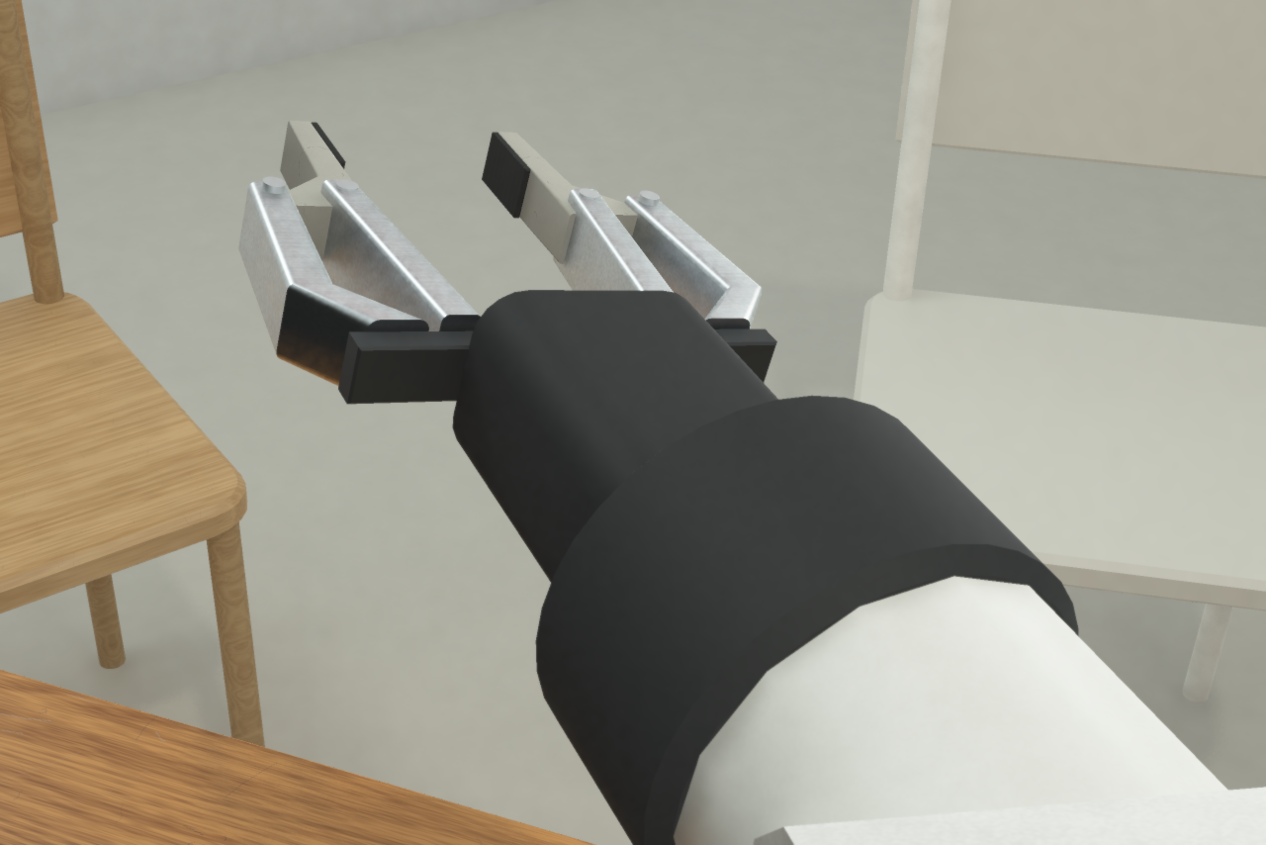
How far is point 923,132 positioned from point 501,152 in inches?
51.19

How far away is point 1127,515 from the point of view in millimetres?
1471

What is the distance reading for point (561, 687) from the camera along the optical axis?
0.264 meters

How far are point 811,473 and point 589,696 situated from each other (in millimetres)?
45

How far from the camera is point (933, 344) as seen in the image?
1.686 m

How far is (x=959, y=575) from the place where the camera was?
24.0 centimetres

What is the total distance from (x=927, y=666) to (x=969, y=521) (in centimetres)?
3.0

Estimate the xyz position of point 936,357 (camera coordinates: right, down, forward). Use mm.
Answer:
(283, -60, 1667)

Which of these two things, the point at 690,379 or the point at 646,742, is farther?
the point at 690,379

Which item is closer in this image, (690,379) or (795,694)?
(795,694)

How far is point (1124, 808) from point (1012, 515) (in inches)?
50.68

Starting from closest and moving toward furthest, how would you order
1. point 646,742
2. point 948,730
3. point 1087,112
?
1. point 948,730
2. point 646,742
3. point 1087,112

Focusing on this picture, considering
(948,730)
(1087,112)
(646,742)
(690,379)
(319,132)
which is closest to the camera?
(948,730)

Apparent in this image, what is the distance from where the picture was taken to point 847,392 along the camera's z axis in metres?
2.466

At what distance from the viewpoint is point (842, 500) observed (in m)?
0.246

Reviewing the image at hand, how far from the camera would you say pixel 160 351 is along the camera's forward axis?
2.499 m

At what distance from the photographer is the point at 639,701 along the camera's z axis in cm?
24.3

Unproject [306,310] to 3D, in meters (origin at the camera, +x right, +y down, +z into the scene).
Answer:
(-0.058, -0.020, 0.318)

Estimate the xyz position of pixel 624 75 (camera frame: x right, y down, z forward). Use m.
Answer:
(-0.016, -0.651, 3.358)

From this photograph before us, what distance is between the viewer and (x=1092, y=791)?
20.9 centimetres

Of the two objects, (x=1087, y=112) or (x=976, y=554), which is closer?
(x=976, y=554)

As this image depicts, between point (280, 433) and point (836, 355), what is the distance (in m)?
0.786
